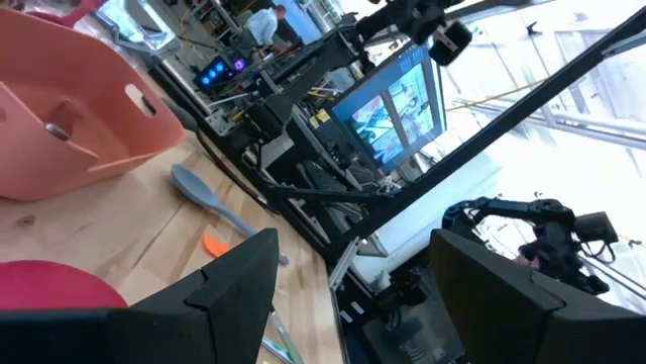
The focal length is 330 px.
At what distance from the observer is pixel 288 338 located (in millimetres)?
349

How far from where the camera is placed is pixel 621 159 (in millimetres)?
2829

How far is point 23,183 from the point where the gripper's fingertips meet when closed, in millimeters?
216

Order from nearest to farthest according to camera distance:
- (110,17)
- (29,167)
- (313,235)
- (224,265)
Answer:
(224,265), (29,167), (110,17), (313,235)

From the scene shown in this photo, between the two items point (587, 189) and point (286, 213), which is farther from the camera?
point (587, 189)

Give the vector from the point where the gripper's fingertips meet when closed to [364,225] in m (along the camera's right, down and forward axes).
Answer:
(0.074, 0.070, 0.602)

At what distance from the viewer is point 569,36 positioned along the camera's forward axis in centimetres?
266.1

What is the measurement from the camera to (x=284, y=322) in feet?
1.195

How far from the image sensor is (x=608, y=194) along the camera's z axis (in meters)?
2.926

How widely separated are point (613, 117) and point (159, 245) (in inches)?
141.05

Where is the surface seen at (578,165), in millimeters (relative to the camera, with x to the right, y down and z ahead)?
(2379, -185, 3040)

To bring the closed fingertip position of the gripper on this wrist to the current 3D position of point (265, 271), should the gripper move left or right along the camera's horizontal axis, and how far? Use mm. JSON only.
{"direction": "left", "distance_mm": 27}

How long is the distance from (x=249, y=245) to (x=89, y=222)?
0.215 meters

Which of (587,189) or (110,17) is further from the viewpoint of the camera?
(587,189)

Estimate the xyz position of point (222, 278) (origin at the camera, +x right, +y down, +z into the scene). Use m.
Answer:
(-0.022, 0.020, 0.070)

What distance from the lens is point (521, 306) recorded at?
0.064 metres

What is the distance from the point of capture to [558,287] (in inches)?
2.61

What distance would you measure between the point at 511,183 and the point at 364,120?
2.834m

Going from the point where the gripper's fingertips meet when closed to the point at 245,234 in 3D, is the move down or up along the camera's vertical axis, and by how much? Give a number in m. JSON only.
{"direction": "down", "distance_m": 0.041}

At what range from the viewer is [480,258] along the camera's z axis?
81 mm

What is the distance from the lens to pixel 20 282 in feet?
0.574

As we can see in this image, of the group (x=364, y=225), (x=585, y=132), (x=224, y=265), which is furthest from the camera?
(x=585, y=132)

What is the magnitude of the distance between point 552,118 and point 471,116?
2.384 ft

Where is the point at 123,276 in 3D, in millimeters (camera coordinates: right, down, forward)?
(-147, 67, 236)

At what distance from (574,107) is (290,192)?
11.059ft

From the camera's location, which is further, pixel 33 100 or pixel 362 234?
pixel 362 234

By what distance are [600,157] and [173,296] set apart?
3.840m
